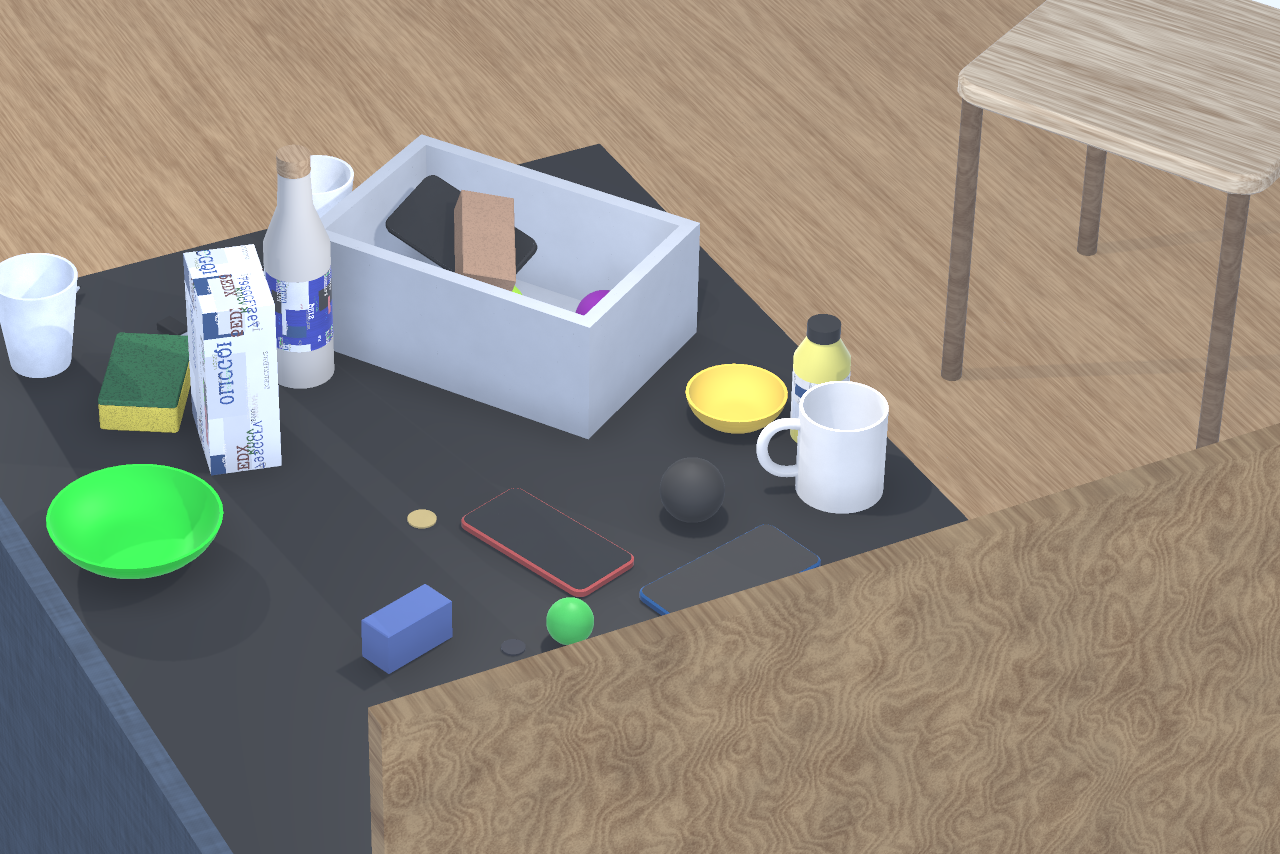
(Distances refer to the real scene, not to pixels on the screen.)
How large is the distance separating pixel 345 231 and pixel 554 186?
198 millimetres

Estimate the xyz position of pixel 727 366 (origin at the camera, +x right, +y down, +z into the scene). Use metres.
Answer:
(0.079, -0.055, 3.528)

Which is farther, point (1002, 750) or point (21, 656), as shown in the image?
point (21, 656)

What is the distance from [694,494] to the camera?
10.974 ft

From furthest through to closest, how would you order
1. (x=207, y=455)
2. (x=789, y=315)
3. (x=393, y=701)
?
(x=789, y=315) → (x=207, y=455) → (x=393, y=701)

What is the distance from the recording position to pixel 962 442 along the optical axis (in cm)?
511.6

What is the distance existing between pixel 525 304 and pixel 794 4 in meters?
2.704

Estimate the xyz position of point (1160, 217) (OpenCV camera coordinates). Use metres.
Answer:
(0.745, -0.300, 5.577)

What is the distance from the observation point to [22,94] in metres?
5.798

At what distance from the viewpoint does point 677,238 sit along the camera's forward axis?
3.532 m

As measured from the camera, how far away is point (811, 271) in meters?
5.445

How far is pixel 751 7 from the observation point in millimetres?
6054

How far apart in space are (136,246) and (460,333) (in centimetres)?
205.2

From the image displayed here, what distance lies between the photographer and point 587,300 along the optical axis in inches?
140.58

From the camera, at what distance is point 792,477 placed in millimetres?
3439

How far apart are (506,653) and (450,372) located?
1.264ft

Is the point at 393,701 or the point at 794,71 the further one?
the point at 794,71
